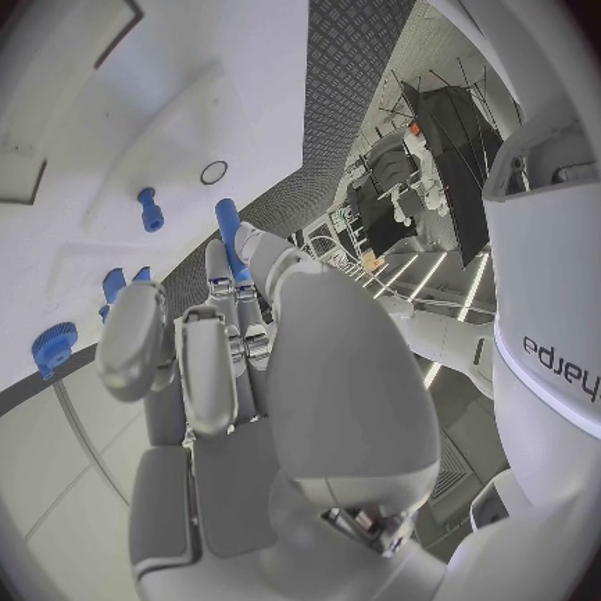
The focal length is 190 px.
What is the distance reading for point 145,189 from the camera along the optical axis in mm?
80

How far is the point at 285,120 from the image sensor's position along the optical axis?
0.380 feet

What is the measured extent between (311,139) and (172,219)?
14.8 cm

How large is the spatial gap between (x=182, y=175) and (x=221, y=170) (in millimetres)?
32

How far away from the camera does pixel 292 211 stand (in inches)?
14.05

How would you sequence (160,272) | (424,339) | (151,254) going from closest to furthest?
(151,254) → (160,272) → (424,339)

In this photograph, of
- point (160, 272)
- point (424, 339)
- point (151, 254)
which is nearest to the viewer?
point (151, 254)

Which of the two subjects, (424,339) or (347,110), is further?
(424,339)

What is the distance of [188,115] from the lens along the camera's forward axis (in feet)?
0.213

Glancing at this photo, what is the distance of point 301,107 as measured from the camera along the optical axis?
0.369 ft

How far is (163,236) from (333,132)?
19.4 cm

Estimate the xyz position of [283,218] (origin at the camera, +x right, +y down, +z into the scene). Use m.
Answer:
(-0.033, -0.133, 0.363)

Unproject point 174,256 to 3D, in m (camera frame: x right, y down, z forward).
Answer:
(-0.139, -0.040, 0.176)

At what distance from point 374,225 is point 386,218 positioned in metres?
0.204

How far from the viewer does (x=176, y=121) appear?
0.062m

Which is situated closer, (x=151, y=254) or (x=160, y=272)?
(x=151, y=254)

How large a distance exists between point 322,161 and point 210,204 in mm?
161

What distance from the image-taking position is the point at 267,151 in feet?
0.454

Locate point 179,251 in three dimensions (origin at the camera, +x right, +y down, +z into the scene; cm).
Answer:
(-13.3, -4.4, 17.8)

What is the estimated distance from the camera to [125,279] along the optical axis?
5.26 inches

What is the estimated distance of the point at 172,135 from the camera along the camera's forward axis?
0.067 metres

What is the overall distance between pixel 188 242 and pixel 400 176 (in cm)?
170.2
